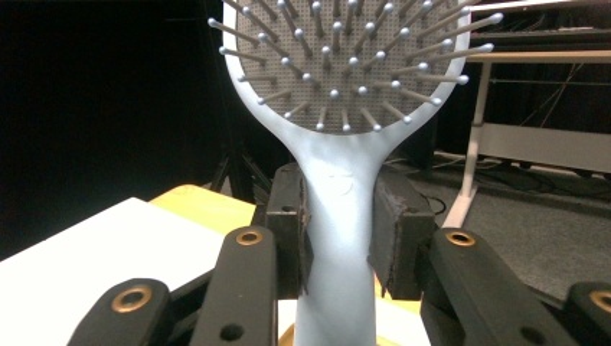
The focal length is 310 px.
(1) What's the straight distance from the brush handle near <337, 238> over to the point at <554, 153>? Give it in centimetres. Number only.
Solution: 161.6
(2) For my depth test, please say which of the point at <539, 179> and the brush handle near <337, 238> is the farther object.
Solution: point at <539, 179>
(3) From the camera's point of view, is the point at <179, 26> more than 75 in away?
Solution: nope
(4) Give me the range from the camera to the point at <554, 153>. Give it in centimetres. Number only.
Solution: 131.6
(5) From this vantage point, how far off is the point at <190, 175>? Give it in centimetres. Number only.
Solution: 132.8
